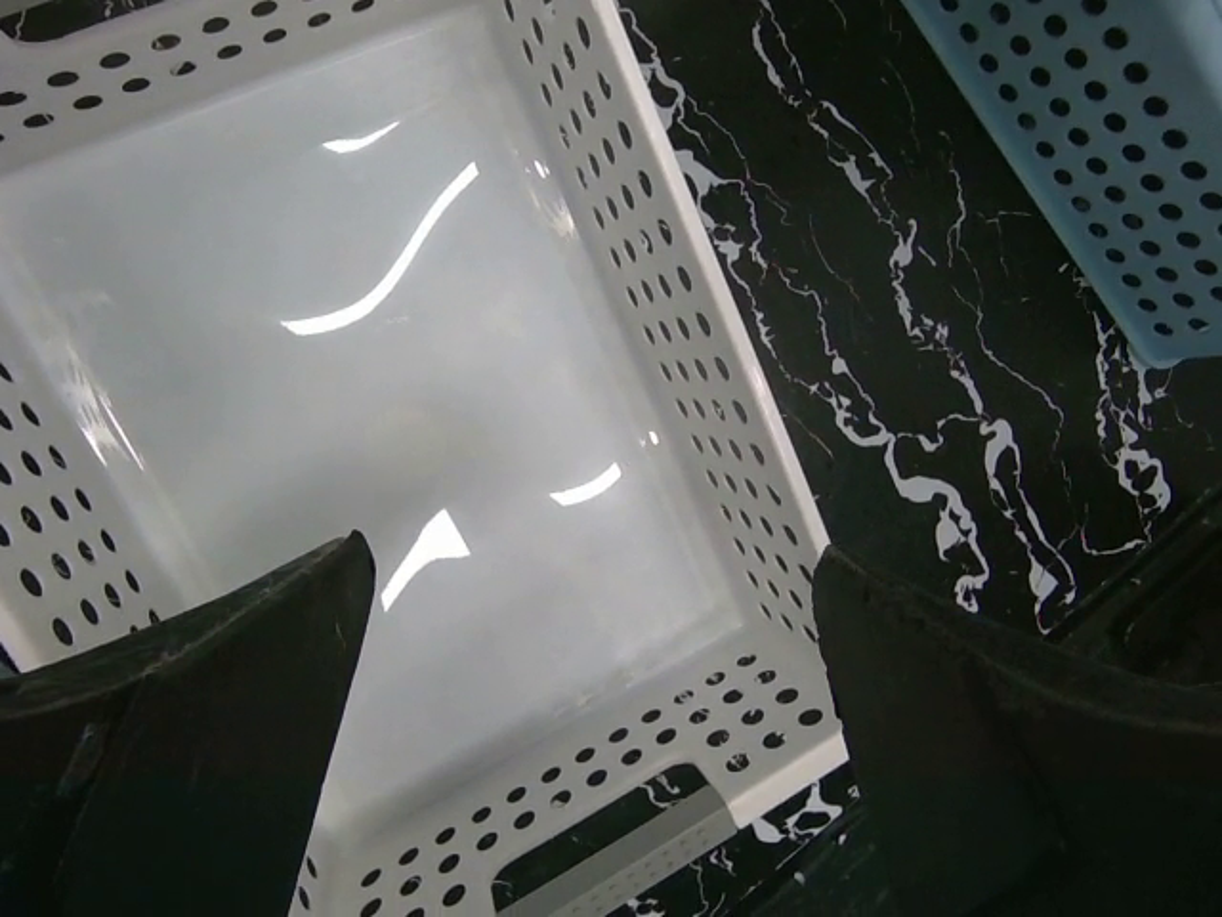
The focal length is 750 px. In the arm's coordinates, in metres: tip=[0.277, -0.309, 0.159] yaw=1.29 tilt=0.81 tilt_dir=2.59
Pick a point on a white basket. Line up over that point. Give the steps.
White basket: at (363, 266)
Going straight down, the gripper lands at: (492, 478)
Error right in the picture ≈ -0.045 m
Error up in the picture ≈ 0.077 m
Picture right, in the arm's axes = (cos(yaw), sin(yaw)) = (cos(1.29), sin(1.29)) = (0.277, 0.961)
Picture up, in the arm's axes = (-sin(yaw), cos(yaw)) = (-0.961, 0.277)
Move = error right · picture right + error up · picture up = -0.045 · (0.277, 0.961) + 0.077 · (-0.961, 0.277) = (-0.086, -0.022) m
New position = tip + move = (0.277, -0.309) + (-0.086, -0.022) = (0.191, -0.331) m
Length of the move = √((-0.086)² + (-0.022)²) = 0.089 m
Lined up before the move (within 0.02 m)? 0.089 ≥ 0.02, so no
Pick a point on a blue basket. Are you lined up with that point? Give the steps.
Blue basket: at (1096, 94)
Going straight down, the gripper lands at: (492, 478)
Error right in the picture ≈ 0.220 m
Error up in the picture ≈ 0.146 m
Picture right, in the arm's axes = (cos(yaw), sin(yaw)) = (cos(1.29), sin(1.29)) = (0.277, 0.961)
Picture up, in the arm's axes = (-sin(yaw), cos(yaw)) = (-0.961, 0.277)
Move = error right · picture right + error up · picture up = 0.220 · (0.277, 0.961) + 0.146 · (-0.961, 0.277) = (-0.079, 0.252) m
New position = tip + move = (0.277, -0.309) + (-0.079, 0.252) = (0.198, -0.057) m
Length of the move = √((-0.079)² + 0.252²) = 0.264 m
Lined up (within 0.02 m)? 0.264 ≥ 0.02, so no
